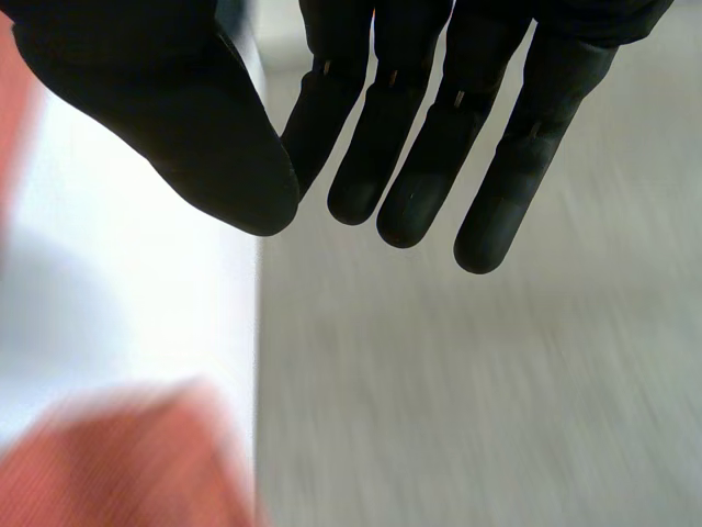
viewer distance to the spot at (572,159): 68.6 centimeters
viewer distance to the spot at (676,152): 66.4 centimeters
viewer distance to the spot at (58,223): 28.2 centimeters
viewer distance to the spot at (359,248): 68.4 centimeters
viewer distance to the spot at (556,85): 10.7 centimeters
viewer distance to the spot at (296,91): 83.4 centimeters
